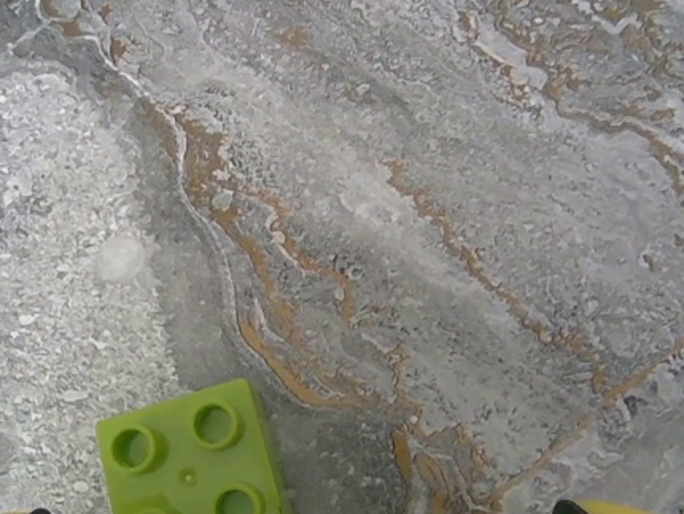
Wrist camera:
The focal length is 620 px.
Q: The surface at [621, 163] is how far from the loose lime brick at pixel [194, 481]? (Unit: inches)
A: 4.9 inches
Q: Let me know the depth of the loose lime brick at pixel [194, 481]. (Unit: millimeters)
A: 113 millimeters
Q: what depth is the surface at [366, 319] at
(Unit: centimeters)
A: 14.4 centimeters
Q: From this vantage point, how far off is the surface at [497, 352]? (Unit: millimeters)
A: 142 millimeters
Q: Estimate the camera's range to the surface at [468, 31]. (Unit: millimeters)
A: 170 millimeters
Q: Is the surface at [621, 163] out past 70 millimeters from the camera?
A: yes
